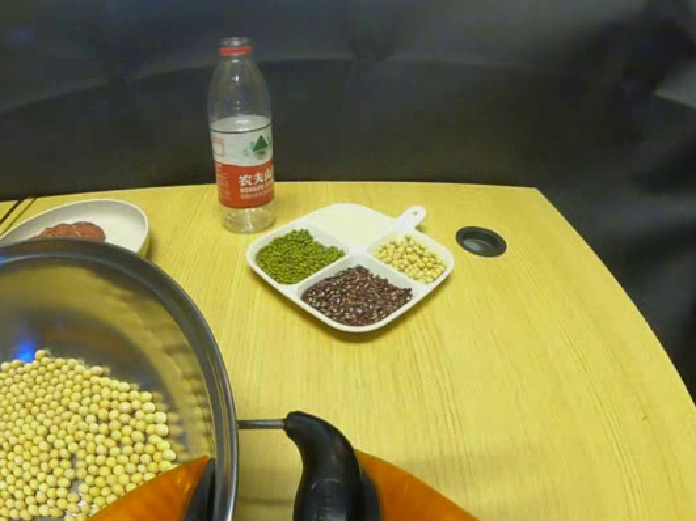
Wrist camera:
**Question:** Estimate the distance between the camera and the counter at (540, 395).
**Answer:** About 270 mm

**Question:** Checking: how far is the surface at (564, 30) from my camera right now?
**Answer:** About 407 mm

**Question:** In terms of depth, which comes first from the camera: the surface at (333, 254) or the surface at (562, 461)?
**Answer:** The surface at (562, 461)

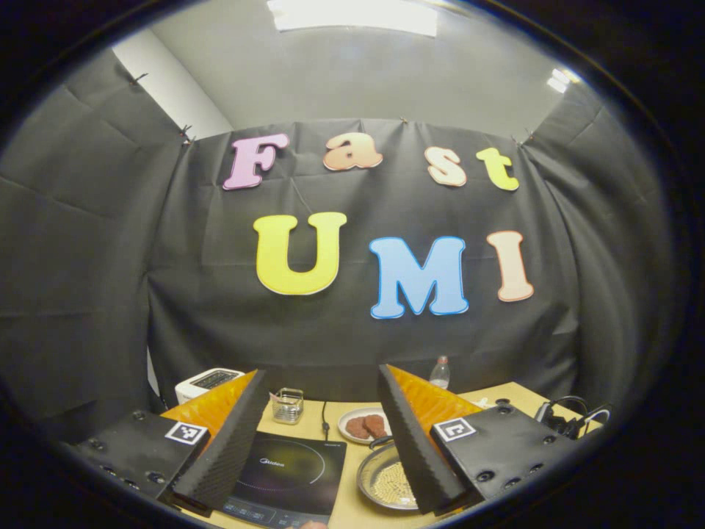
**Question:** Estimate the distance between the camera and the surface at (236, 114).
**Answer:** About 2035 mm

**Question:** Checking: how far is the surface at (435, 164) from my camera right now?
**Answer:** About 938 mm

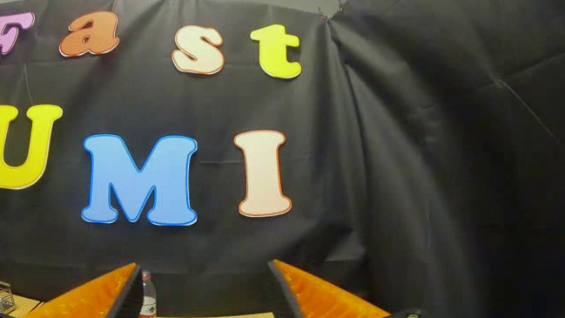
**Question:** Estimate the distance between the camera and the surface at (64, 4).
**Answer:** About 711 mm

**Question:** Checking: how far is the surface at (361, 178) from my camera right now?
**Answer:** About 873 mm

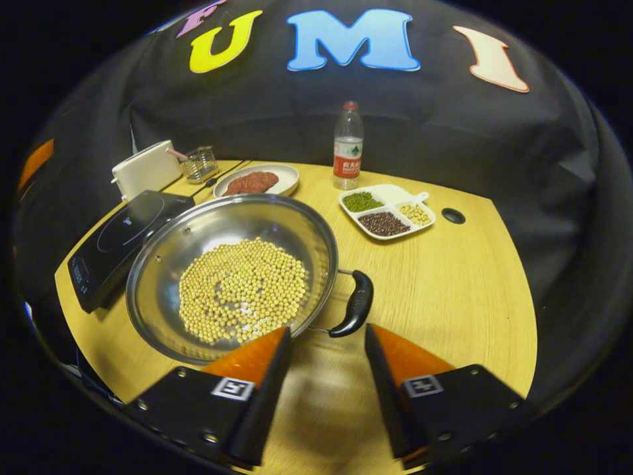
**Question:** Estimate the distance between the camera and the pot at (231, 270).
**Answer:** About 266 mm

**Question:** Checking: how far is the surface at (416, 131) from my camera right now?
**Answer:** About 401 mm

